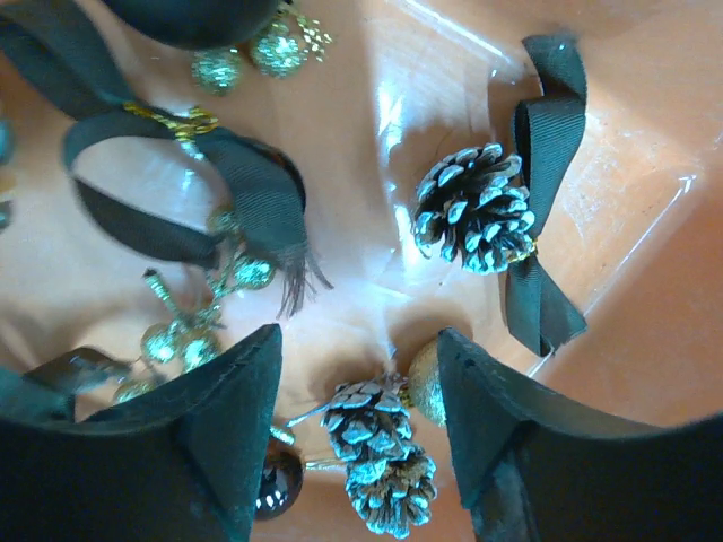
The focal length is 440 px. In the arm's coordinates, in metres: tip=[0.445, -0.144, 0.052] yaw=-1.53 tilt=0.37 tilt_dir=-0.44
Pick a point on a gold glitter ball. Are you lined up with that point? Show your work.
Gold glitter ball: at (423, 384)
Going straight down, the gripper lands at: (344, 281)
Offset right in the image ≈ 0.029 m
Offset up in the image ≈ -0.036 m
Image right, in the arm's axes = (cos(yaw), sin(yaw)) = (cos(-1.53), sin(-1.53)) = (0.041, -0.999)
Image up, in the arm's axes = (-sin(yaw), cos(yaw)) = (0.999, 0.041)
Move = offset right · image right + offset up · image up = 0.029 · (0.041, -0.999) + (-0.036) · (0.999, 0.041) = (-0.035, -0.030) m
Target = tip + move = (0.445, -0.144) + (-0.035, -0.030) = (0.410, -0.174) m
Distance to move = √((-0.035)² + (-0.030)²) = 0.046 m
Lined up (within 0.02 m)? 0.046 ≥ 0.02, so no
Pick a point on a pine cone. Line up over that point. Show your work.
Pine cone: at (468, 206)
Going straight down, the gripper lands at: (344, 281)
Offset right in the image ≈ 0.034 m
Offset up in the image ≈ 0.043 m
Image right, in the arm's axes = (cos(yaw), sin(yaw)) = (cos(-1.53), sin(-1.53)) = (0.041, -0.999)
Image up, in the arm's axes = (-sin(yaw), cos(yaw)) = (0.999, 0.041)
Move = offset right · image right + offset up · image up = 0.034 · (0.041, -0.999) + 0.043 · (0.999, 0.041) = (0.044, -0.032) m
Target = tip + move = (0.445, -0.144) + (0.044, -0.032) = (0.489, -0.176) m
Distance to move = √(0.044² + (-0.032)²) = 0.054 m
Lined up already (within 0.02 m)? 0.054 ≥ 0.02, so no
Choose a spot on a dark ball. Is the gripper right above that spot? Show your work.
Dark ball: at (282, 479)
Going straight down, the gripper lands at: (344, 281)
Offset right in the image ≈ -0.031 m
Offset up in the image ≈ -0.085 m
Image right, in the arm's axes = (cos(yaw), sin(yaw)) = (cos(-1.53), sin(-1.53)) = (0.041, -0.999)
Image up, in the arm's axes = (-sin(yaw), cos(yaw)) = (0.999, 0.041)
Move = offset right · image right + offset up · image up = -0.031 · (0.041, -0.999) + (-0.085) · (0.999, 0.041) = (-0.086, 0.027) m
Target = tip + move = (0.445, -0.144) + (-0.086, 0.027) = (0.359, -0.117) m
Distance to move = √((-0.086)² + 0.027²) = 0.090 m
Lined up (within 0.02 m)? 0.090 ≥ 0.02, so no
